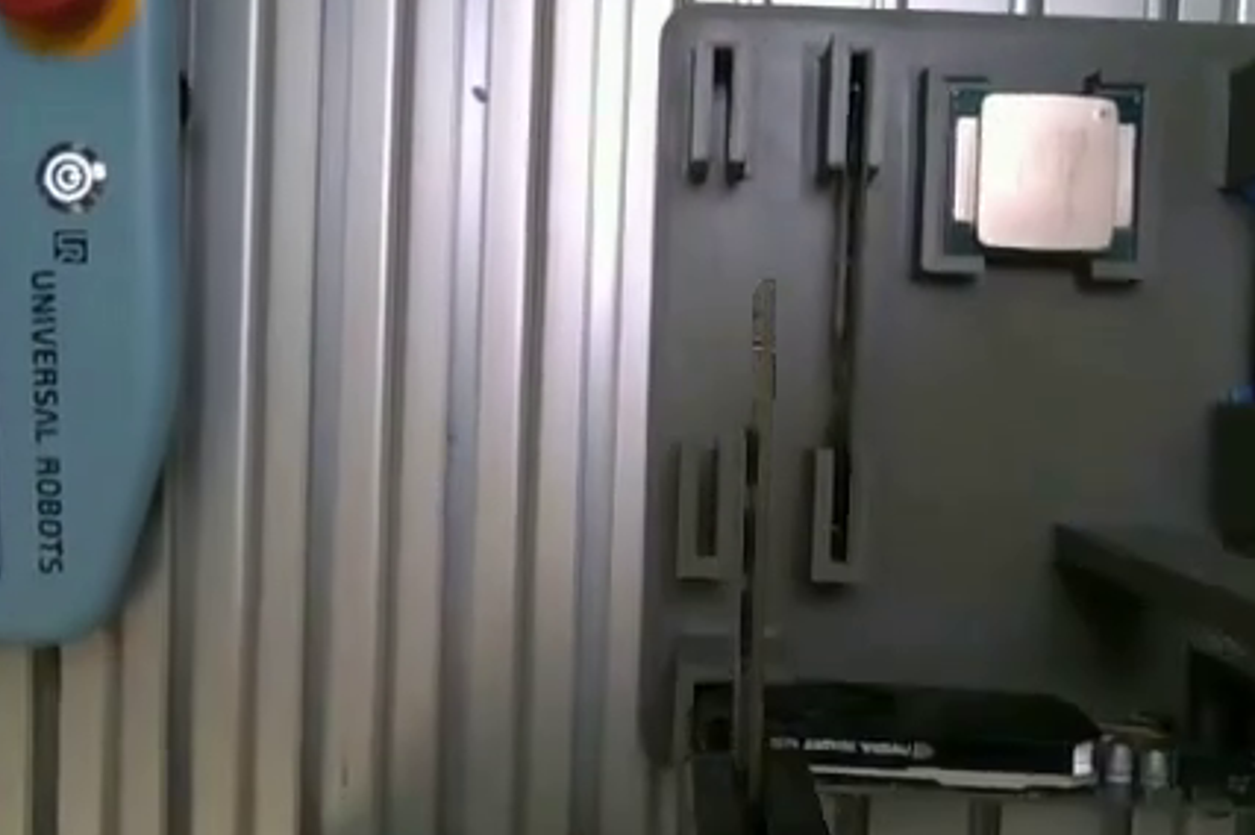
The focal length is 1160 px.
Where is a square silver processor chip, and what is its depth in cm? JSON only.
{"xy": [1041, 157], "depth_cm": 31.3}
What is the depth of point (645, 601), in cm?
33.4
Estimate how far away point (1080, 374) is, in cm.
32.8
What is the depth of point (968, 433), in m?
0.328
